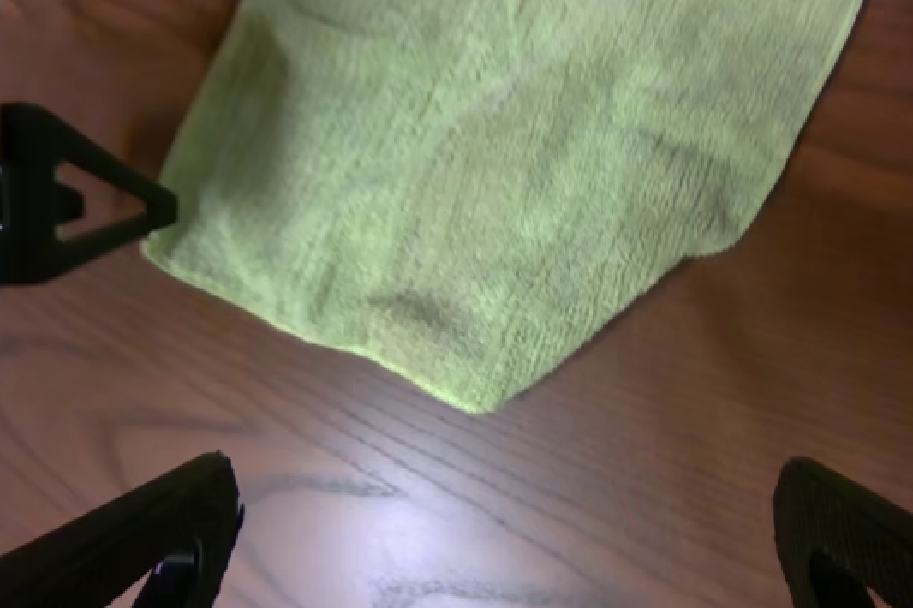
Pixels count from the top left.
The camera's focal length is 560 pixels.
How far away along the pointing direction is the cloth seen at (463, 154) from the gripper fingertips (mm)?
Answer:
196
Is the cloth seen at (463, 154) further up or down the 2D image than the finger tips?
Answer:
up
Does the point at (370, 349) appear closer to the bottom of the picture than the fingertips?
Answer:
no
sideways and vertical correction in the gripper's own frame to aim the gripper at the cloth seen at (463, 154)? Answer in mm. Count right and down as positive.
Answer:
(-18, -23)
